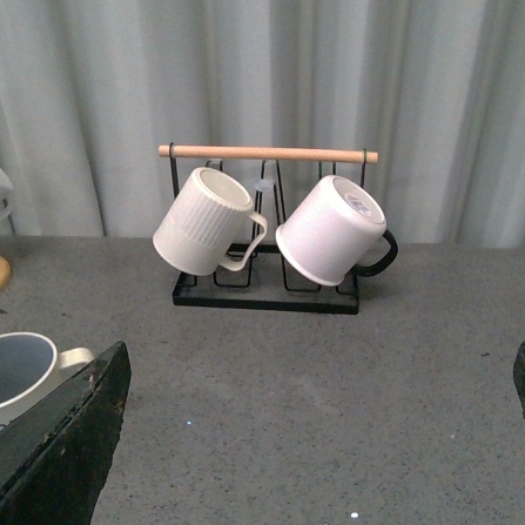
The z-distance from the camera to the ribbed white mug at <211, 207> is forty-eight centimetres.
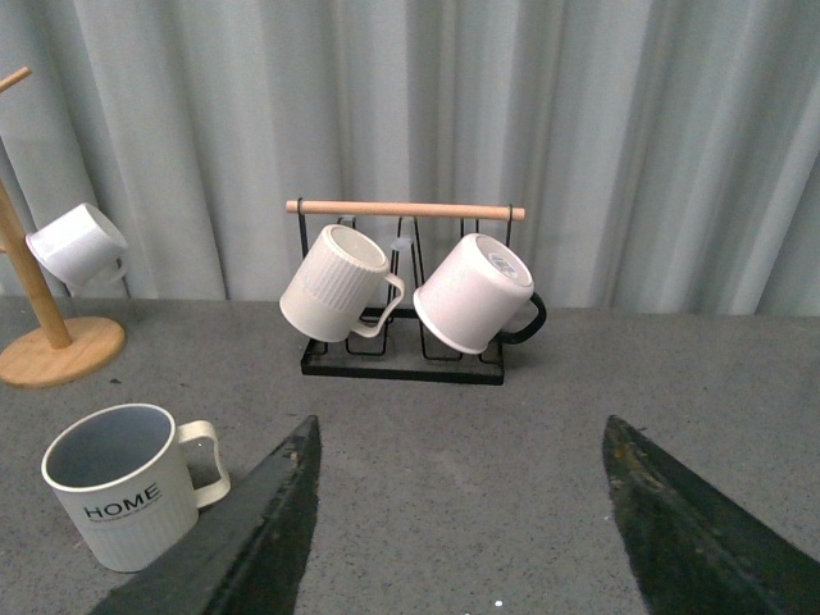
The z-distance from the camera to the ribbed white mug at <115, 468> is thirty-eight centimetres.
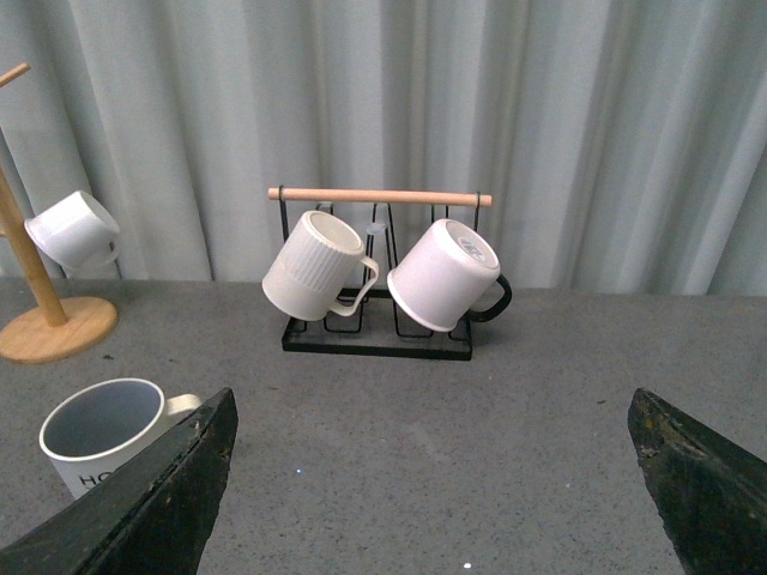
The z-distance from the camera to the ribbed white mug at <324, 250> is forty-eight centimetres.
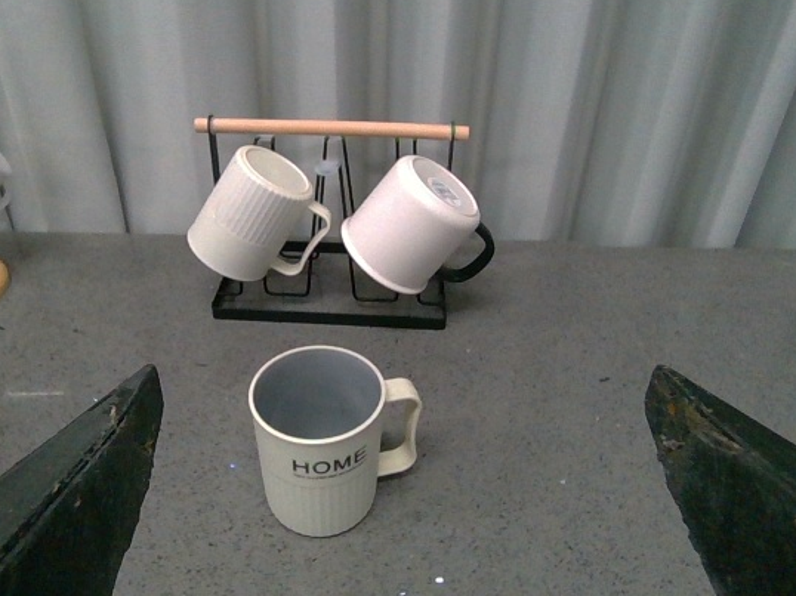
The z-distance from the camera to the ribbed white mug at <318, 397> is forty-two centimetres.
